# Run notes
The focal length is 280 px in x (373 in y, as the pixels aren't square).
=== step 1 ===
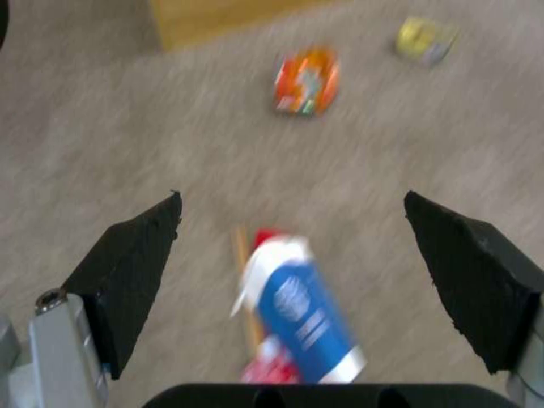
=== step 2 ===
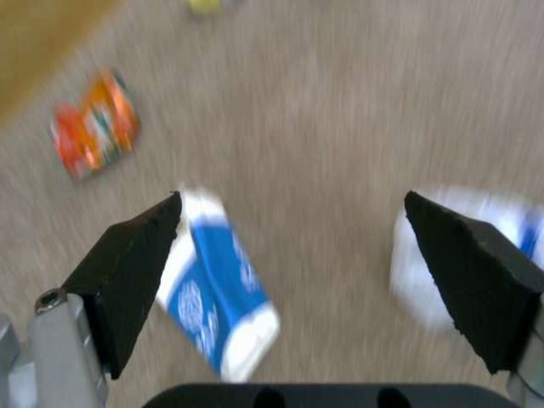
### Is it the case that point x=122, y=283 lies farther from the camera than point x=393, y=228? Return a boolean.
False

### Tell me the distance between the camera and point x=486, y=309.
Depth: 8.0cm.

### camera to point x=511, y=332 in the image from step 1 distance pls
Roughly 7.2cm from the viewpoint.

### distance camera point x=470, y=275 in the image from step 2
About 8.6cm.

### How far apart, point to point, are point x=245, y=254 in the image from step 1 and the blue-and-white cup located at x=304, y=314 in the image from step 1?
Somewhere around 10.1cm.

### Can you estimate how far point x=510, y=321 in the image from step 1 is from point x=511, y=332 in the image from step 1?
It's about 0.2cm.

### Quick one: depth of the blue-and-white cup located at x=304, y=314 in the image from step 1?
The blue-and-white cup located at x=304, y=314 in the image from step 1 sits about 25.5cm away.

